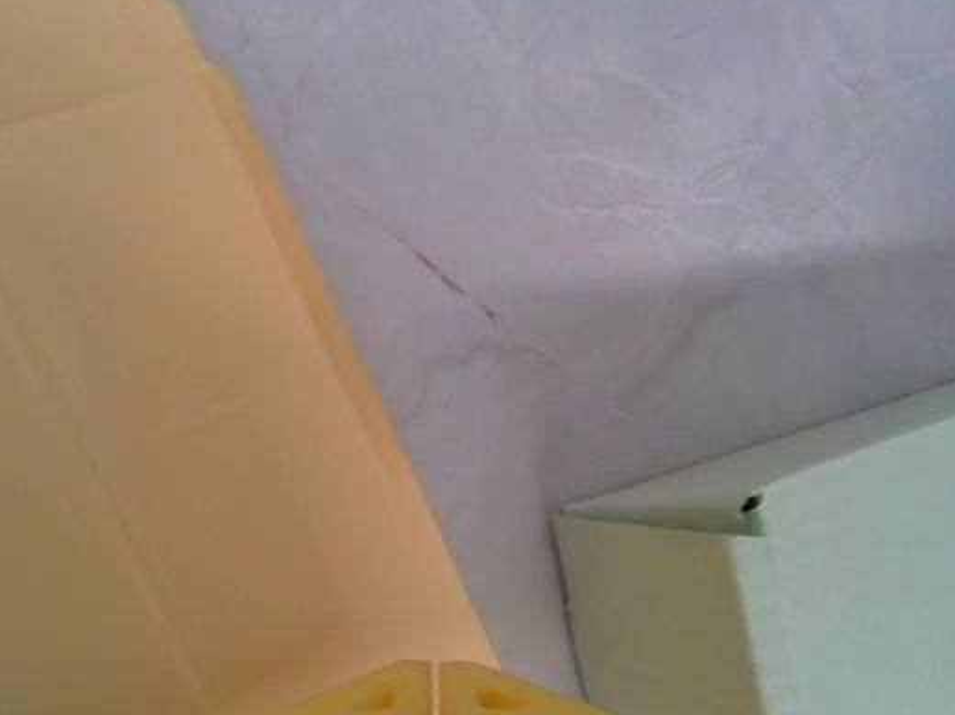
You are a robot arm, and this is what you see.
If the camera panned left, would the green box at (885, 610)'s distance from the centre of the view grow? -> Yes.
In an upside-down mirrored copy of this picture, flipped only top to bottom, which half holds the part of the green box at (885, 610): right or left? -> Right.
